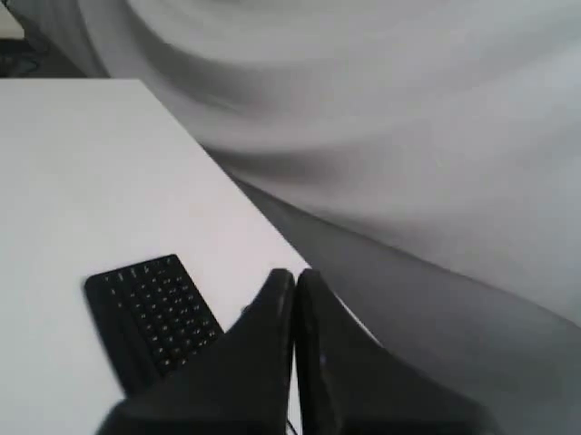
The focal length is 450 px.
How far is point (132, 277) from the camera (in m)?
0.665
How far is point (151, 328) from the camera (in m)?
0.614
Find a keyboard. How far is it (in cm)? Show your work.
Location: (156, 322)
Endpoints: (101, 341), (197, 289)
Apparent size = sqrt((197 - 101)^2 + (341 - 289)^2) = 109 px
Real size ≈ 15.2 cm
Distance from the camera = focal length * real size / apparent size = 450 * 15.2 / 109 = 62.8 cm
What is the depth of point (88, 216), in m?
0.743
